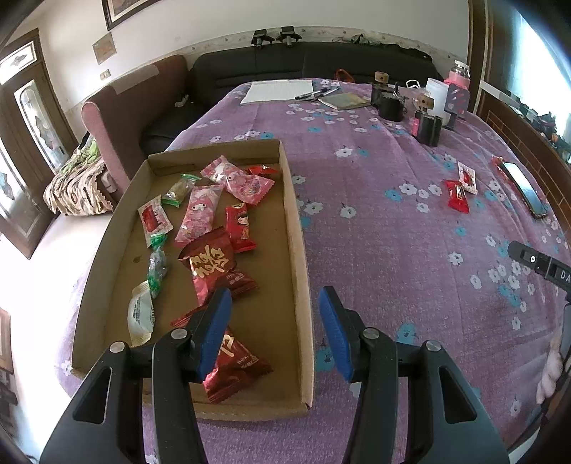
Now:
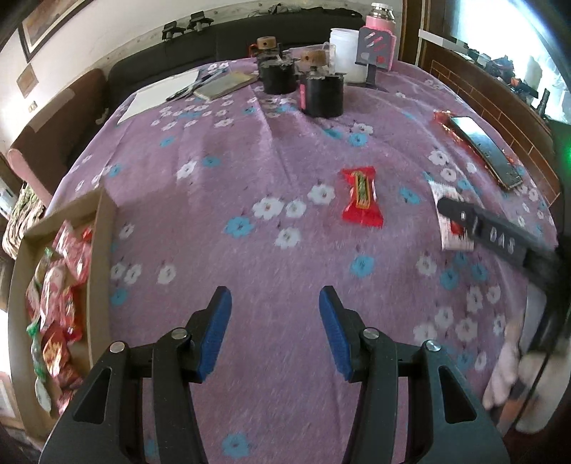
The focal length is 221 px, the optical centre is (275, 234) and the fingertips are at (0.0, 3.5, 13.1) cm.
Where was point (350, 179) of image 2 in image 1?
[449, 185]
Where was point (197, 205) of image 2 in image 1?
[362, 176]
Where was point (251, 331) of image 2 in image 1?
[411, 253]
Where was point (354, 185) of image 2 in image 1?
[453, 188]
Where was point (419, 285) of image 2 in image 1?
[488, 249]
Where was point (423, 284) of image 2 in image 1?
[489, 249]
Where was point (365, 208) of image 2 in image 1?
[461, 200]
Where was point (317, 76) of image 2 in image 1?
[429, 116]
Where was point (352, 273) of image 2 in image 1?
[457, 233]
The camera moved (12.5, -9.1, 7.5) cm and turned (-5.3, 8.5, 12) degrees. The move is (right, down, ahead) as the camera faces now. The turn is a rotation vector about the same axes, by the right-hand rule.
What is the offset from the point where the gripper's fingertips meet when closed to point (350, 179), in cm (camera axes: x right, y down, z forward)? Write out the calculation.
Match in image 1: (449, 185)
Lens distortion: too large to triangulate
Depth by eye ≈ 18.6 cm
Right of the camera ≈ 6.8 cm
Down from the camera ≈ -4.9 cm
From the fingertips = (right, down, depth) - fingertips = (6.8, -4.9, 18.6) - (0.0, 3.5, 13.1) = (6.8, -8.4, 5.5) cm
Is that point where the fingertips would close? no
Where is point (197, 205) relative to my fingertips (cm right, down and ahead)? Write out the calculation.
Match in image 1: (362, 176)
Lens distortion: too large to triangulate
Depth by eye ≈ 19.6 cm
Right of the camera ≈ -7.2 cm
Down from the camera ≈ -2.7 cm
From the fingertips = (right, down, depth) - fingertips = (-7.2, -2.7, 19.6) - (0.0, 3.5, 13.1) = (-7.2, -6.2, 6.5) cm
Is that point where the fingertips would close? no
